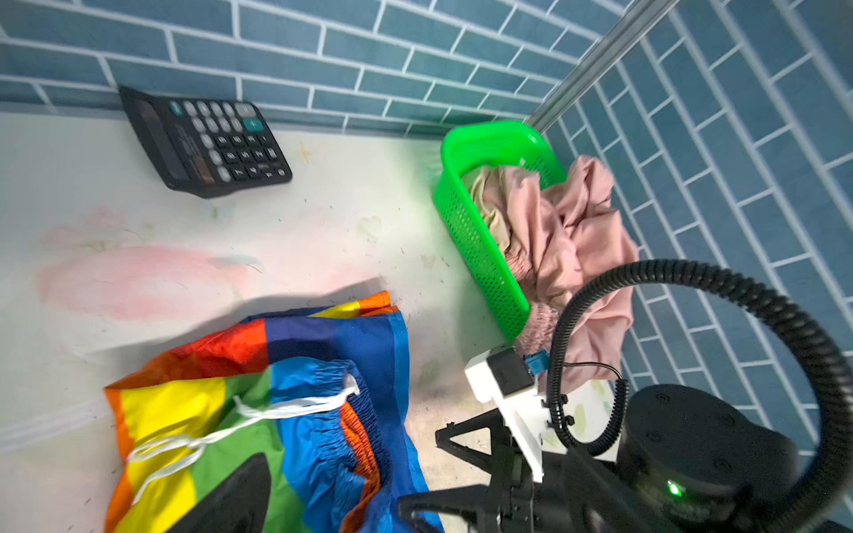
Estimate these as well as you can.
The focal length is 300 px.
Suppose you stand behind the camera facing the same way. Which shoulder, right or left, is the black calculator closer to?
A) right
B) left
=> B) left
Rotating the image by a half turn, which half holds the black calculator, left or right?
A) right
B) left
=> A) right
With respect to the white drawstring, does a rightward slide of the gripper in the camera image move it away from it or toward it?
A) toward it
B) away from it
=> B) away from it
